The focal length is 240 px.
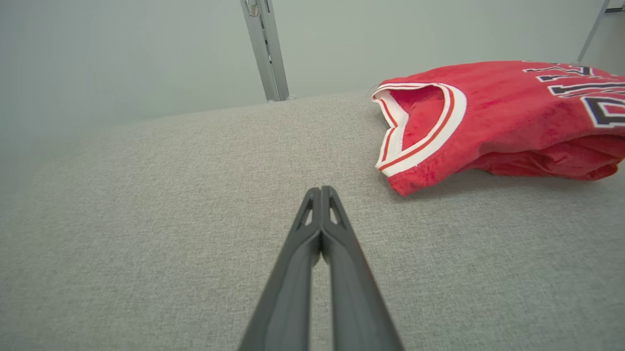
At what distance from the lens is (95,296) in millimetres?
171

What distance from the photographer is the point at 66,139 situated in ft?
1.32

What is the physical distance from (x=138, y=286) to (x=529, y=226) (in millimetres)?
296

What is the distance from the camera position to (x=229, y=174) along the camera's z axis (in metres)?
0.25

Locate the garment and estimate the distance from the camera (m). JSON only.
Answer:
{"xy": [512, 117], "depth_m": 0.173}

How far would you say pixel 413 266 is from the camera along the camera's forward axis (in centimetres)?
16.4

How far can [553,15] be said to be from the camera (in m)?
0.56

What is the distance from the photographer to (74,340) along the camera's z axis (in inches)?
5.87

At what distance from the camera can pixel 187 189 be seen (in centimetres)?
24.5

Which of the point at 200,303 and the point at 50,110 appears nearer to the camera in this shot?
the point at 200,303

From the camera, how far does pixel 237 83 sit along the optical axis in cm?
67.4

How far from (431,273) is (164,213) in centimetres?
23.1

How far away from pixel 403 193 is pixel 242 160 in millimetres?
172

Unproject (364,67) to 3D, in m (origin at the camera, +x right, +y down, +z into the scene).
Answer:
(0.143, -0.302, 0.663)

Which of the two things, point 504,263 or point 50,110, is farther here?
point 50,110

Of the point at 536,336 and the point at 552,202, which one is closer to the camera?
the point at 536,336

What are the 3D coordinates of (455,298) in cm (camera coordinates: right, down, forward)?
(8.9, 7.7, 14.8)

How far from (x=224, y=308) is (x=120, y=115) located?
789 millimetres
